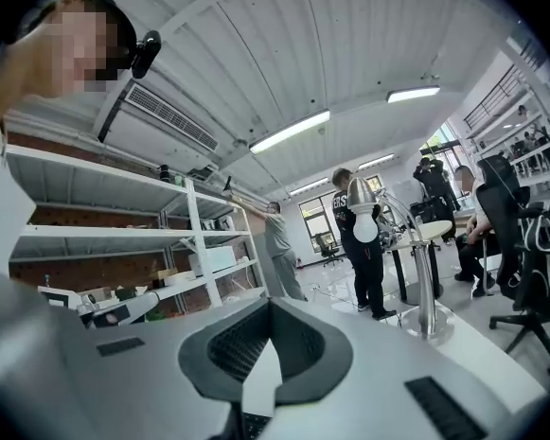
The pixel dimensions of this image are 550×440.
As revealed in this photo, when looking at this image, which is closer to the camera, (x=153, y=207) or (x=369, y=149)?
(x=153, y=207)

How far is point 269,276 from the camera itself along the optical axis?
2803 mm

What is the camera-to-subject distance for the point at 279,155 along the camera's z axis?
2.90m

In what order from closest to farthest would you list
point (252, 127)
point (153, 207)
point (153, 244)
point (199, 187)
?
point (153, 244) → point (153, 207) → point (252, 127) → point (199, 187)

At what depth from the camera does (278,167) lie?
337.7 centimetres

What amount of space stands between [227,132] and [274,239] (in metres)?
1.77

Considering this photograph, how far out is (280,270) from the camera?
196.6cm

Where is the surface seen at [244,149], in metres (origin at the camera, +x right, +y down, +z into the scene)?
(-0.513, -1.207, 2.296)

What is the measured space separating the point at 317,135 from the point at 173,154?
2.52 meters

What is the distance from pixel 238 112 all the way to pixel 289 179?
2.61 meters

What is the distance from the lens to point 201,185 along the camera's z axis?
7.718 ft

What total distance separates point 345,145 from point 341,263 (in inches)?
130.49

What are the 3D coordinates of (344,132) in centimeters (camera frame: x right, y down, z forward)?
(145.0, -185.2, 259.8)

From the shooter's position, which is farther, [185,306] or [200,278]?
[185,306]

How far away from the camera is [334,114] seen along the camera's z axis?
6.220 ft

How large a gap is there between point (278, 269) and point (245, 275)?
107.1cm

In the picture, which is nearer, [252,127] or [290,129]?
[290,129]

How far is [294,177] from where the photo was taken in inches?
159.42

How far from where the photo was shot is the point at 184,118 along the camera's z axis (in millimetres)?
1229

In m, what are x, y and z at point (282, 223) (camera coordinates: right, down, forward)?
(0.107, 0.055, 2.028)

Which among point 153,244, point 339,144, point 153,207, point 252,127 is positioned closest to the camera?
point 153,244

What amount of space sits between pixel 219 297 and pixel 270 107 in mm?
2409

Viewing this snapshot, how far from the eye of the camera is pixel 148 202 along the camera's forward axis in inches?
44.97
